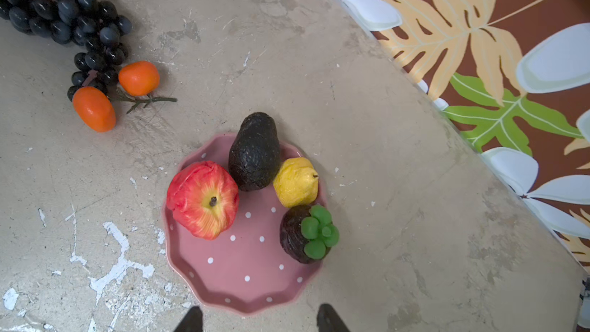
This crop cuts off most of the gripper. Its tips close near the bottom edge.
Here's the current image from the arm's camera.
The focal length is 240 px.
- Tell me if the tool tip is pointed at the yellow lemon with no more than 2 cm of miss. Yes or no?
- No.
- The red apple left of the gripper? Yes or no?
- Yes.
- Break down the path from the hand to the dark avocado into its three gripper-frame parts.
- 0.2 cm to the left / 0.2 cm up / 17.4 cm forward.
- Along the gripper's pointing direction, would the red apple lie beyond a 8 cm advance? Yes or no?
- Yes.
